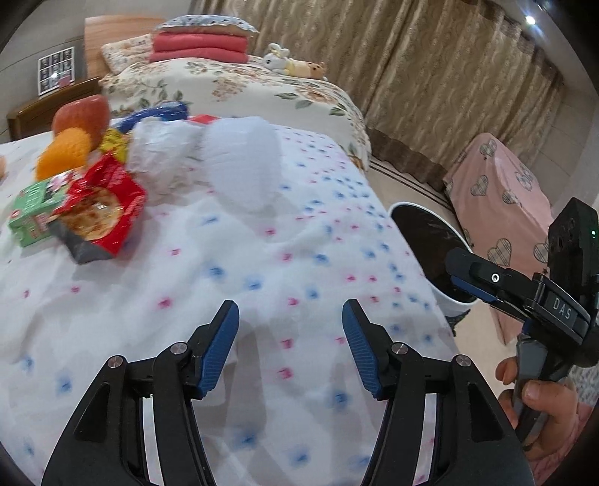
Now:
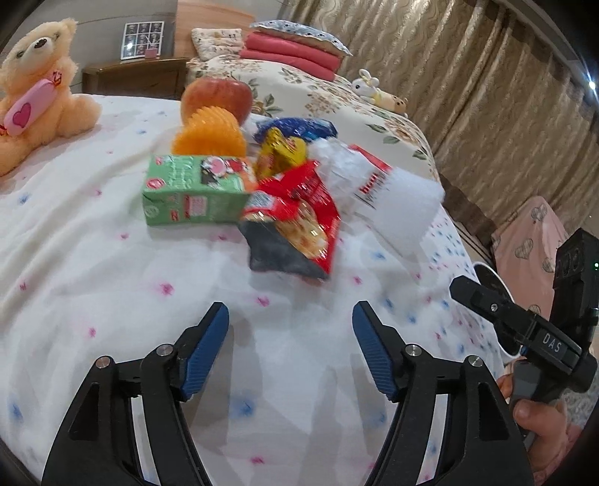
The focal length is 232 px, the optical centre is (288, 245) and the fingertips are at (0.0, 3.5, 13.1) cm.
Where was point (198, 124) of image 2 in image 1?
[48, 152]
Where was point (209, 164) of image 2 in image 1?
[52, 183]
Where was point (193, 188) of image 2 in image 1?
[36, 208]
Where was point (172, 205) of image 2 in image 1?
[30, 226]
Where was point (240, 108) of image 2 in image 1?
[95, 121]
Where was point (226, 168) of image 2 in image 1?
[63, 181]
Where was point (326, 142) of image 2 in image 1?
[142, 123]
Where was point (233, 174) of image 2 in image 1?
[64, 186]
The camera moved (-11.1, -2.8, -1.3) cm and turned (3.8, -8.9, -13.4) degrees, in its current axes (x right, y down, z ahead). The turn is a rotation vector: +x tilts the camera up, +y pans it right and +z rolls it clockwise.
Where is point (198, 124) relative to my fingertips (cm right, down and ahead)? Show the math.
In image 1: (48, 152)
Lens distortion: too large to triangulate
Depth by eye ≈ 16.8 cm
Right of the camera ≈ -7.7 cm
Down from the camera ≈ -10.4 cm
From the fingertips = (right, down, depth) - fingertips = (-7.7, -10.4, 16.8) - (0.0, 3.5, 13.1) = (-7.7, -13.9, 3.7) cm
Between the fingers? no
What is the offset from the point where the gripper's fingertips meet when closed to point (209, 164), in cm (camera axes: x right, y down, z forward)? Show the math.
In image 1: (52, 183)
Lens distortion: too large to triangulate
Depth by eye ≈ 16.4 cm
Right of the camera ≈ -6.1 cm
Down from the camera ≈ -6.3 cm
From the fingertips = (right, down, depth) - fingertips = (-6.1, -6.3, 16.4) - (0.0, 3.5, 13.1) = (-6.1, -9.8, 3.3) cm
Between the fingers? no
